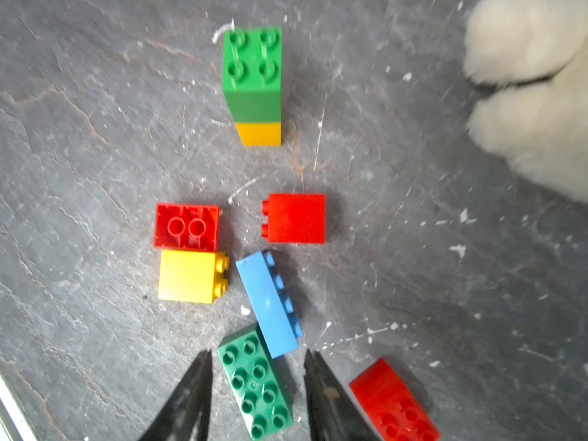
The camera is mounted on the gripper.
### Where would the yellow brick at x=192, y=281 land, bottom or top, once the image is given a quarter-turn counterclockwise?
bottom

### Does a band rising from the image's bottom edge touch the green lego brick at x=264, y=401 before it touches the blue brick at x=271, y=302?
yes

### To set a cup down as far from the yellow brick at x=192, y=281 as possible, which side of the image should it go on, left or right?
right

